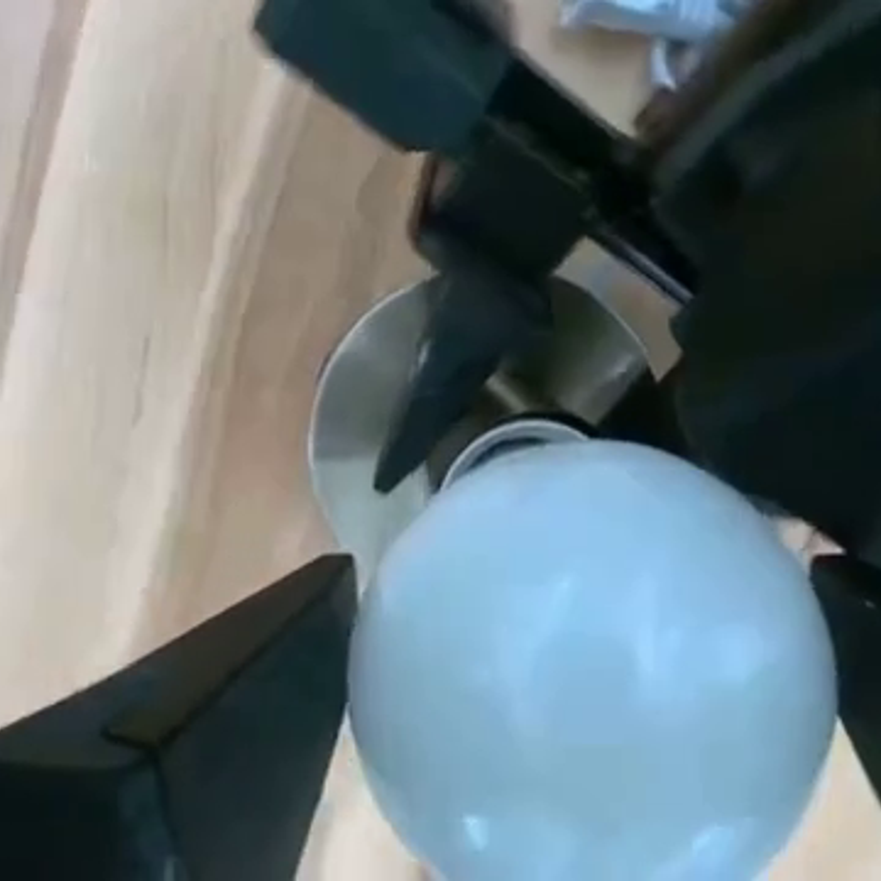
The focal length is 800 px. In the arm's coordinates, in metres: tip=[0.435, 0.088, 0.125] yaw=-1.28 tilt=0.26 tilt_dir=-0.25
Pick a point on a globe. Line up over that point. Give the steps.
Globe: at (581, 649)
Where the gripper would land: (594, 581)
Offset right in the picture ≈ -0.008 m
Offset up in the picture ≈ 0.004 m
Picture right, in the arm's axes = (cos(yaw), sin(yaw)) = (cos(-1.28), sin(-1.28)) = (0.287, -0.958)
Picture up, in the arm's axes = (-sin(yaw), cos(yaw)) = (0.958, 0.287)
Move = offset right × picture right + offset up × picture up = -0.008 × (0.287, -0.958) + 0.004 × (0.958, 0.287) = (0.002, 0.009) m
New position = tip + move = (0.435, 0.088) + (0.002, 0.009) = (0.437, 0.097) m
Distance to move = √(0.002² + 0.009²) = 0.009 m
Lined up before moving (within 0.02 m)? 0.009 < 0.02, so yes
